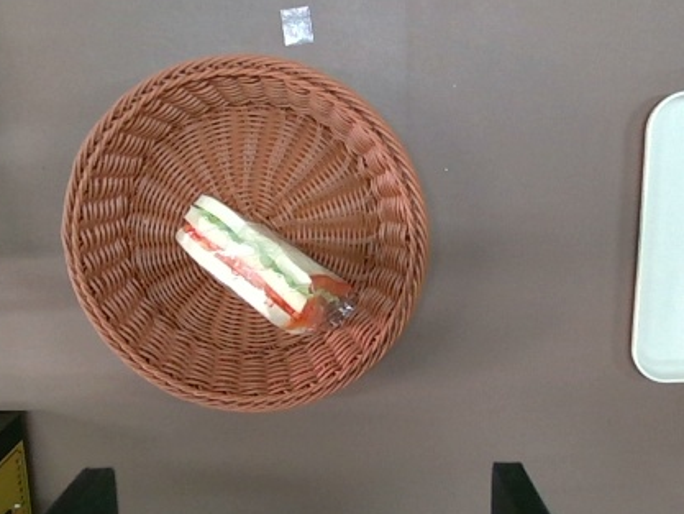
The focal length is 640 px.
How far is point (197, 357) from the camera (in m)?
0.564
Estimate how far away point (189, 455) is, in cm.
61.0
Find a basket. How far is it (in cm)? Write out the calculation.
Pixel: (264, 133)
Edges: (63, 234), (427, 234)
Span in the image = 427 − 63 = 364 px
Real span ≈ 29.5 cm
Depth = focal length × real span ÷ span in the image = 640 × 29.5 ÷ 364 = 51.9 cm
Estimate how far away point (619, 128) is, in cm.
55.3
